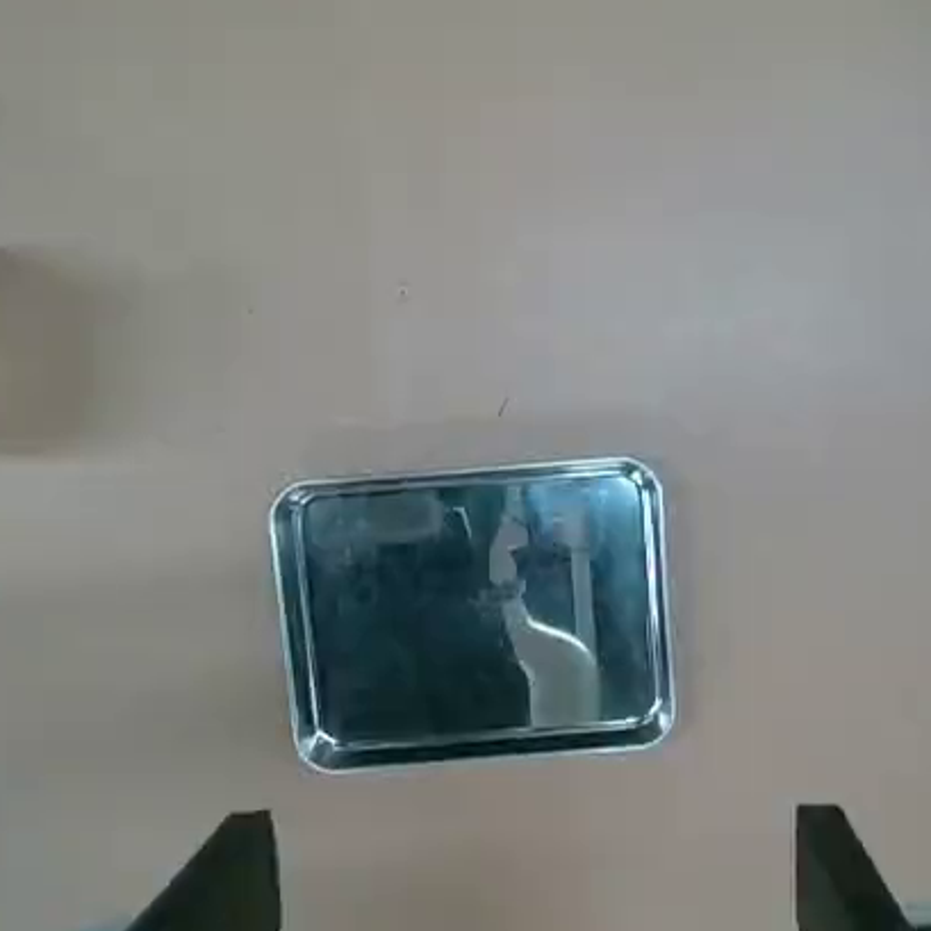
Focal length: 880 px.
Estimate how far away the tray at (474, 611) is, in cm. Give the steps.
True size ~ 27.0 cm
Edge pixels: (281, 629), (667, 600)
Apparent size = sqrt((667 - 281)**2 + (629 - 600)**2) = 387 px
Distance = focal length * true size / apparent size = 880 * 27.0 / 387 = 61.4 cm
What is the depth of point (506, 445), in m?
0.61
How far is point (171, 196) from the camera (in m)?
0.59
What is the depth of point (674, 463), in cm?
61.4
